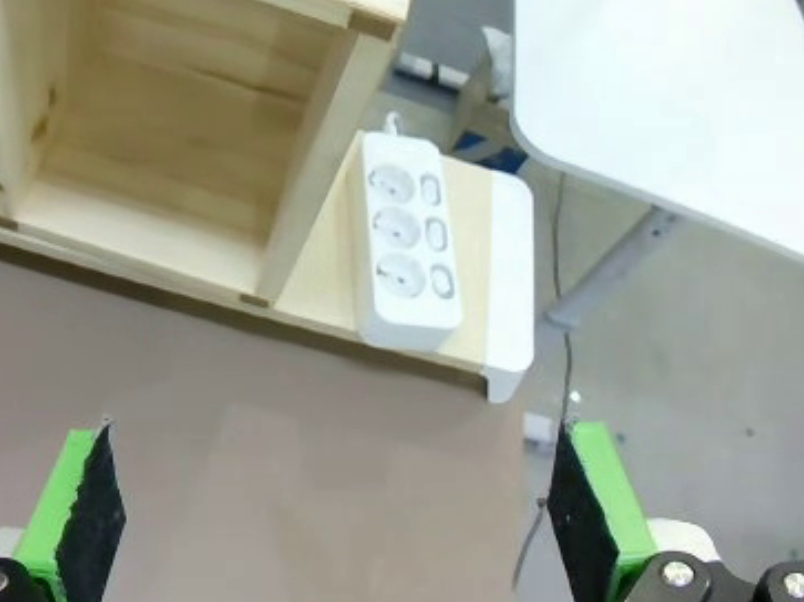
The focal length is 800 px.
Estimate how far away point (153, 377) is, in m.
0.579
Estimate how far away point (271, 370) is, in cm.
60.7
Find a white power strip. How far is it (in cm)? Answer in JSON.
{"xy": [410, 240], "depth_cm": 59.6}
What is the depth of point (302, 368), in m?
0.615
